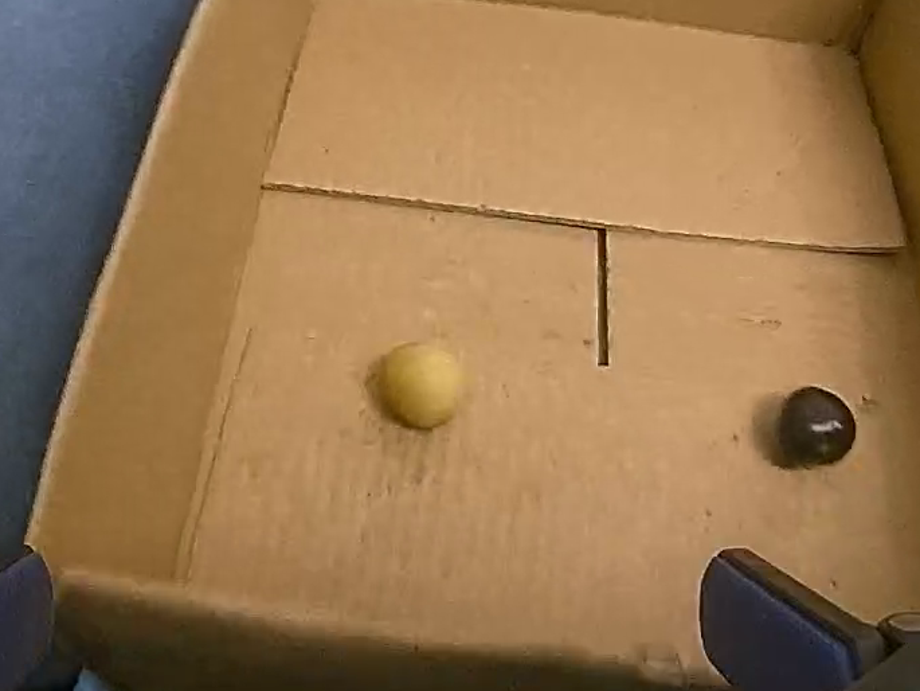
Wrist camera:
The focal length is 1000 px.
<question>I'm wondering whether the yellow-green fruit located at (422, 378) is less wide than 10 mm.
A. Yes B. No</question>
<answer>B.</answer>
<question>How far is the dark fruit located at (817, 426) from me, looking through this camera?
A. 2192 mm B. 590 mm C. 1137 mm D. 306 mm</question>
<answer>D.</answer>
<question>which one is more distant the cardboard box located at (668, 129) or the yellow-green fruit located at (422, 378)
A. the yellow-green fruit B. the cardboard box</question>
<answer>B.</answer>
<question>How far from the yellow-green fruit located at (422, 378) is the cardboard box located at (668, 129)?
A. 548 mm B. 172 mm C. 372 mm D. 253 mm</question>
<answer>B.</answer>
